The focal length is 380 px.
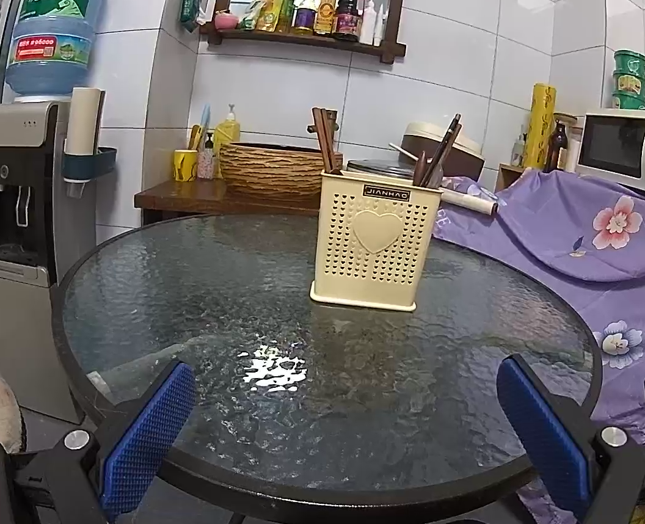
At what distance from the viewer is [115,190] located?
99.0 centimetres

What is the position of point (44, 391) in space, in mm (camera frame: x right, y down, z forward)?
(-874, 407, 881)

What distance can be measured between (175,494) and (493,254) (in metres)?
1.075

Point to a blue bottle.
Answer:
(58,24)

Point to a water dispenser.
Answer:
(21, 202)

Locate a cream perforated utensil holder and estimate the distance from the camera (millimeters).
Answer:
[375,245], 432 millimeters

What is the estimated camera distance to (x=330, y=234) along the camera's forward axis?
0.431m

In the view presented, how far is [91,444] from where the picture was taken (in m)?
0.069

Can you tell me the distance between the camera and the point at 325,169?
1.493ft

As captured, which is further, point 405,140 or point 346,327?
point 405,140

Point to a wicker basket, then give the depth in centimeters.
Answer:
(265, 168), 97.6 centimeters

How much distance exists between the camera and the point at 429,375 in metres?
0.333

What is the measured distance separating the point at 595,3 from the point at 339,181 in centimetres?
148.5

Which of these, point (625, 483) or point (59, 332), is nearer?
point (625, 483)

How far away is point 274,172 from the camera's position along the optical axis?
0.980 meters

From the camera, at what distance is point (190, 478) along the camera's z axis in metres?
0.194

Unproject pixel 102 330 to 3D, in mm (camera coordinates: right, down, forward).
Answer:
(-222, 70, 326)

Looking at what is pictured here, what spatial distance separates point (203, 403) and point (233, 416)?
28 mm

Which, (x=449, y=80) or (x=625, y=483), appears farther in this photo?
(x=449, y=80)

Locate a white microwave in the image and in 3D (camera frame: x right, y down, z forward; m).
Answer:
(639, 143), at (0.906, -0.338, 0.750)

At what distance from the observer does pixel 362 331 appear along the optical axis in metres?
0.402

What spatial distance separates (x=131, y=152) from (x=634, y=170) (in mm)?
1471
